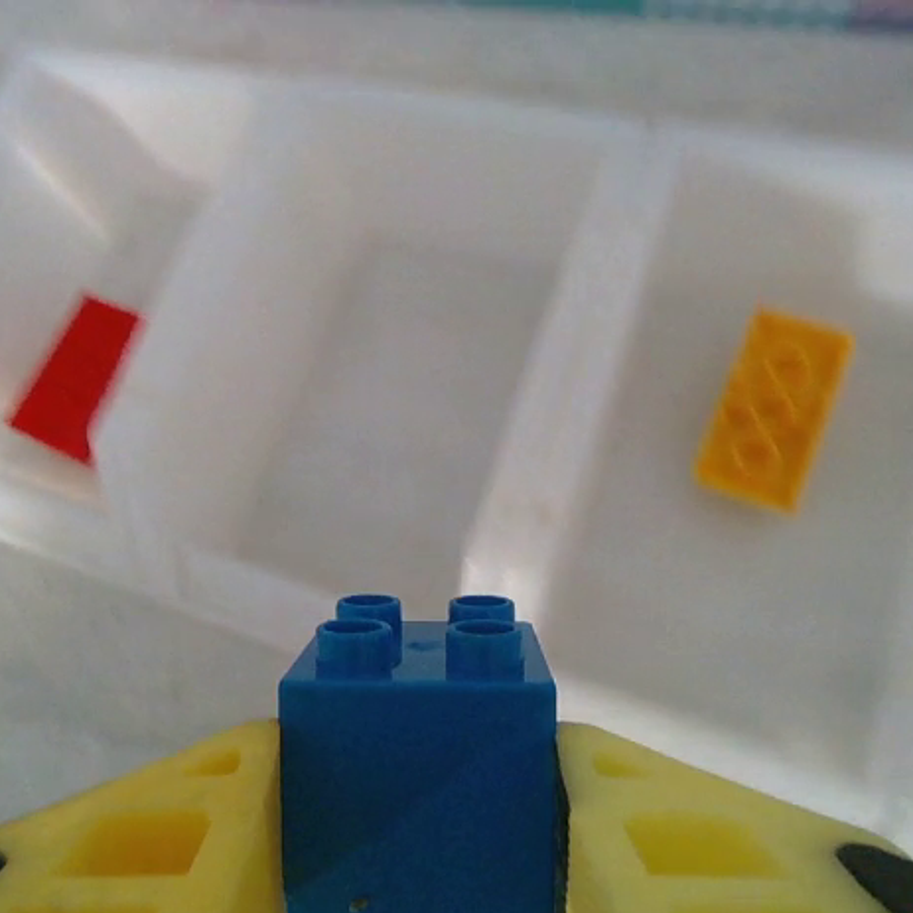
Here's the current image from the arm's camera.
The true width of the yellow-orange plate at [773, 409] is 3.2 centimetres.
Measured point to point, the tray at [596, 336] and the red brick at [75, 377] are 20.9 centimetres apart.
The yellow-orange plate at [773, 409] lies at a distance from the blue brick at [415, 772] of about 20.7 centimetres.
